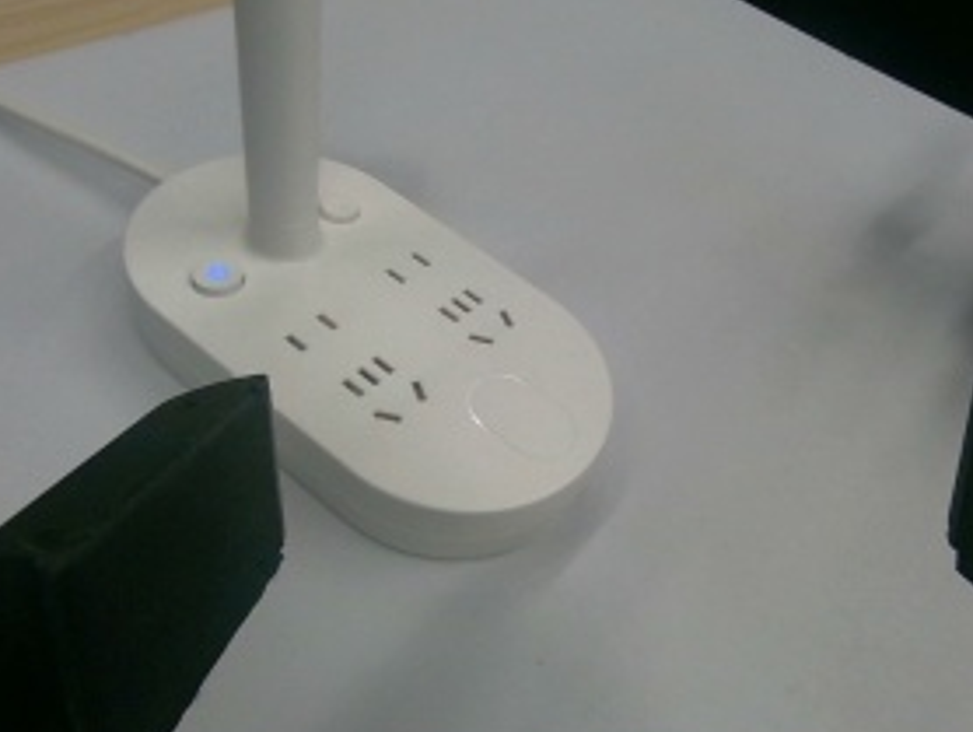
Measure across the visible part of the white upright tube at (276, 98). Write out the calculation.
Real size: about 2.0 cm
Edges: (243, 98), (316, 98)
Size in the image = 316 - 243 = 73 px
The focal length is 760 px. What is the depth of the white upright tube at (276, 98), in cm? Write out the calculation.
Distance from the camera = focal length * real size / size in the image = 760 * 2.0 / 73 = 20.8 cm
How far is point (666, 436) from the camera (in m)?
0.283
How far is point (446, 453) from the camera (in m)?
0.219
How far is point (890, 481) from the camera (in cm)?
29.5
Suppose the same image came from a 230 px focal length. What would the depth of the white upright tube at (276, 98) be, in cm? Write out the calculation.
Distance from the camera = focal length * real size / size in the image = 230 * 2.0 / 73 = 6.3 cm
